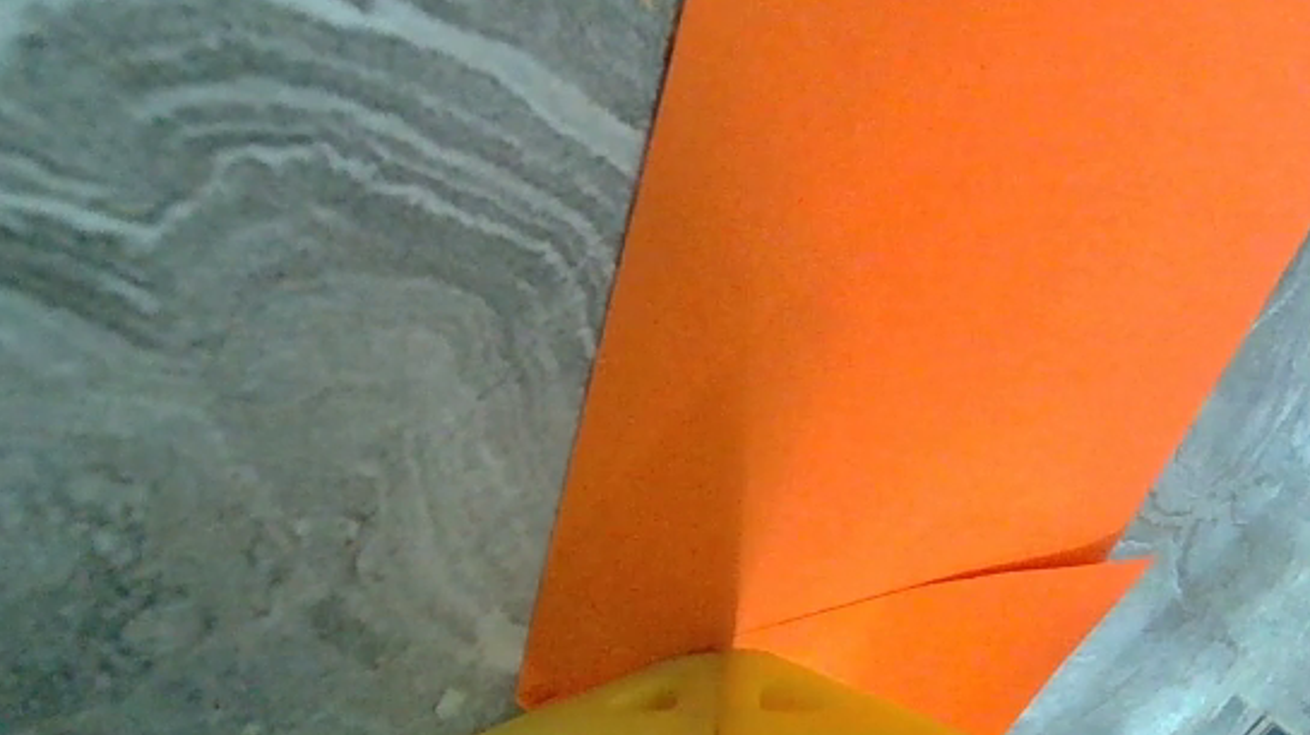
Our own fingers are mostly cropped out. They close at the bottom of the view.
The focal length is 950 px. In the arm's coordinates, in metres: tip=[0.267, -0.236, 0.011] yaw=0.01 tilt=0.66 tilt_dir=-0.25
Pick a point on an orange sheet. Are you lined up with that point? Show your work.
Orange sheet: at (1037, 58)
Going straight down, the gripper lands at: (699, 695)
Offset right in the image ≈ 0.032 m
Offset up in the image ≈ 0.059 m
Image right, in the arm's axes = (cos(yaw), sin(yaw)) = (cos(0.01), sin(0.01)) = (1.000, 0.010)
Image up, in the arm's axes = (-sin(yaw), cos(yaw)) = (-0.010, 1.000)
Move = offset right * image right + offset up * image up = 0.032 * (1.000, 0.010) + 0.059 * (-0.010, 1.000) = (0.031, 0.059) m
Target = tip + move = (0.267, -0.236) + (0.031, 0.059) = (0.298, -0.177) m
Distance to move = sqrt(0.031^2 + 0.059^2) = 0.067 m
Lined up (within 0.02 m)? 0.067 >= 0.02, so no
